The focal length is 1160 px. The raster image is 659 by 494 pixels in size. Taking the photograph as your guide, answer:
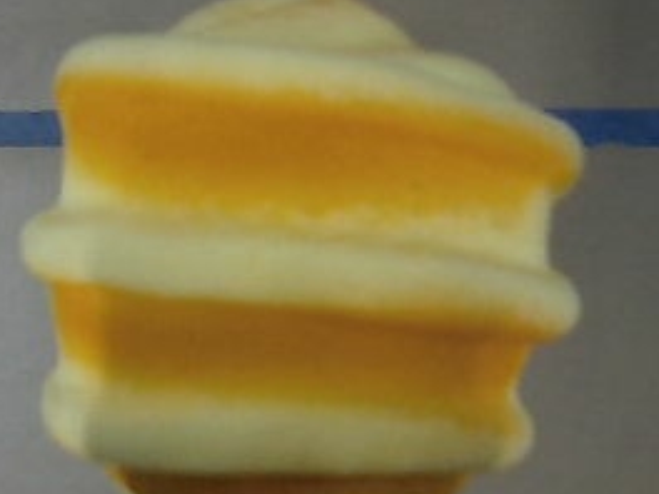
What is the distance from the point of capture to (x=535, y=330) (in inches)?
5.09

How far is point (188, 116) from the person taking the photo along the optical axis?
11.8 centimetres

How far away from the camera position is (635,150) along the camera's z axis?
1.022 feet

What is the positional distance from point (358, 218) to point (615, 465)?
23.8cm

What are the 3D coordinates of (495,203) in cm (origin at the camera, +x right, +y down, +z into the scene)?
(1.8, -0.5, 12.7)

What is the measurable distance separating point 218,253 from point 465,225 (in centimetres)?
2.7

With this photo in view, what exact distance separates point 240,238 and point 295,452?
0.073 ft

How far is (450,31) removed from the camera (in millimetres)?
301

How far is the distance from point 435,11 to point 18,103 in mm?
113

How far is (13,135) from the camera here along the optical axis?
308 mm

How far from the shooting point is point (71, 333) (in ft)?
0.404

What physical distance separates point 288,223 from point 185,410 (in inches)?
0.86

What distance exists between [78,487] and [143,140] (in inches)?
9.59

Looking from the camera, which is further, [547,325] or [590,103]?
[590,103]

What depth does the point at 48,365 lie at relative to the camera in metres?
0.330

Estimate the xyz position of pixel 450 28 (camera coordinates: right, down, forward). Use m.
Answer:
(0.031, -0.056, 0.301)

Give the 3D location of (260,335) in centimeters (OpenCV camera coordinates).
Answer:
(-0.7, 0.9, 11.9)

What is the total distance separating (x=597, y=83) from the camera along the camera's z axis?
0.306 meters

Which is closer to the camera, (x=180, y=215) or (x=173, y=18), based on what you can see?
(x=180, y=215)

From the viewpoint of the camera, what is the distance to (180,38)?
121 mm
